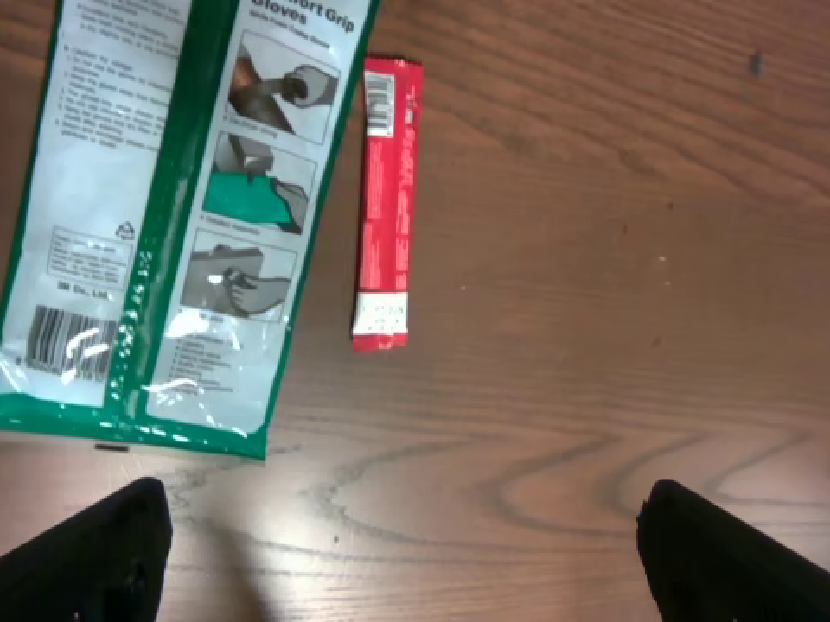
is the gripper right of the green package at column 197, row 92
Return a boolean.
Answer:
true
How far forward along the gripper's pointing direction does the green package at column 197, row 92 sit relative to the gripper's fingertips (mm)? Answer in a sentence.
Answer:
Projected onto the approach axis, the distance from the fingertips to the green package at column 197, row 92 comes to 207 mm.
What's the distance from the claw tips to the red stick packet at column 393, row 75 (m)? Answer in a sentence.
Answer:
The straight-line distance between the gripper tips and the red stick packet at column 393, row 75 is 0.253 m.
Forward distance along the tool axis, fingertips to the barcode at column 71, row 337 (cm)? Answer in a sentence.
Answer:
Counting only the direction the gripper points, the barcode at column 71, row 337 is ahead of the jaw tips by 16.1 cm.
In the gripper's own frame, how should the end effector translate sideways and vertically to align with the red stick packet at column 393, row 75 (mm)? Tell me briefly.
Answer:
Move the gripper 4 mm left and 55 mm up.
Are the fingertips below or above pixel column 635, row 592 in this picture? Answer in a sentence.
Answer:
In the picture, the fingertips are above pixel column 635, row 592.
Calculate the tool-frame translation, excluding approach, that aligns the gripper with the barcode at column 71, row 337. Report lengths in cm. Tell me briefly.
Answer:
Go 15.5 cm left and 5.5 cm down.
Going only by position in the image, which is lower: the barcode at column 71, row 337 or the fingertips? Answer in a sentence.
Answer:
In the image, the fingertips appear lower than the barcode at column 71, row 337.
